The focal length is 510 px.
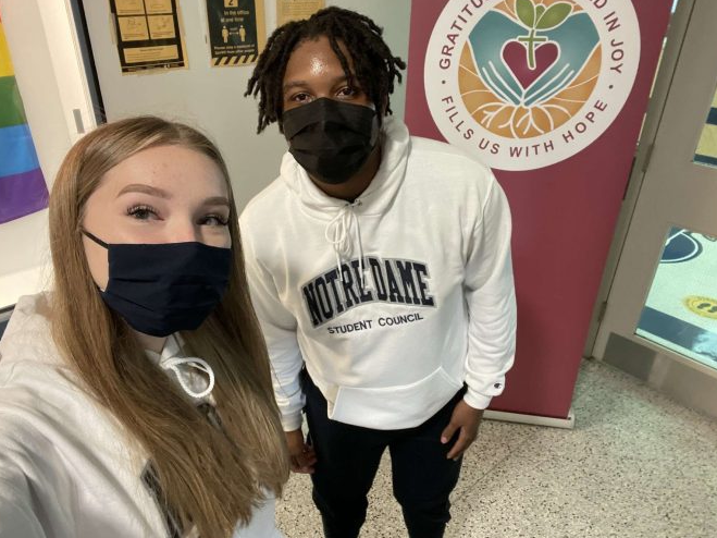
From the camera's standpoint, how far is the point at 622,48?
4.60 ft

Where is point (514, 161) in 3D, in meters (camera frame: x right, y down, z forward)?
(0.49, -0.34, 1.60)

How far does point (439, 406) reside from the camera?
1.16m

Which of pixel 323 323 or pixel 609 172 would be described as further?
pixel 609 172

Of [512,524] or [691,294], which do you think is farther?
[691,294]

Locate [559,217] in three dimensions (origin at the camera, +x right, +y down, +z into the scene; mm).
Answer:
(665, -171, 1680)

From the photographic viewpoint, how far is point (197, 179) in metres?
0.69

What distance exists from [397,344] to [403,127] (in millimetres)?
440

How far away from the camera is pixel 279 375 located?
3.96 feet

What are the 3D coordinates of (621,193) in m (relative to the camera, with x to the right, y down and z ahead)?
(0.83, -0.24, 1.60)

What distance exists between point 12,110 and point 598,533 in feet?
7.46

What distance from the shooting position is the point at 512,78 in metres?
1.49

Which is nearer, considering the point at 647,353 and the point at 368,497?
the point at 368,497

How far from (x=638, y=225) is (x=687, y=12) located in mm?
826

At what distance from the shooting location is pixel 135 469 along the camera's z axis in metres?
0.66

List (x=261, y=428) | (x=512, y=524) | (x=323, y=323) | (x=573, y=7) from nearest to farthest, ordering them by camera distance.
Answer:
(x=261, y=428), (x=323, y=323), (x=573, y=7), (x=512, y=524)

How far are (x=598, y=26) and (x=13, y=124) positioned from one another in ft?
5.59

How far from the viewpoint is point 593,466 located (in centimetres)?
194

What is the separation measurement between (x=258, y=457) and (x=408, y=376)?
37 centimetres

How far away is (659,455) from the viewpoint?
1.99 m

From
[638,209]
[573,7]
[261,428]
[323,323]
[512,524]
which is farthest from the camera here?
[638,209]

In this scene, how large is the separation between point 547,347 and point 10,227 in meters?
1.92

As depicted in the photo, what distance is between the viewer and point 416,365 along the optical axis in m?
1.07
